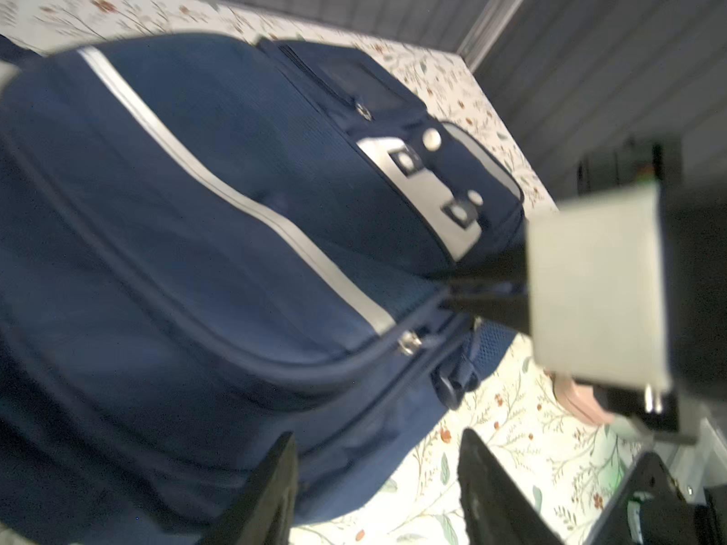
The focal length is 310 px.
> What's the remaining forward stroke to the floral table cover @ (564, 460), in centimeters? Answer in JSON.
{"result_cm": 14.8}
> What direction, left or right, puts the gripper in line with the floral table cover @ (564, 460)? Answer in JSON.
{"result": "right"}
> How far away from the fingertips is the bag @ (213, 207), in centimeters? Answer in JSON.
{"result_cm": 11.2}
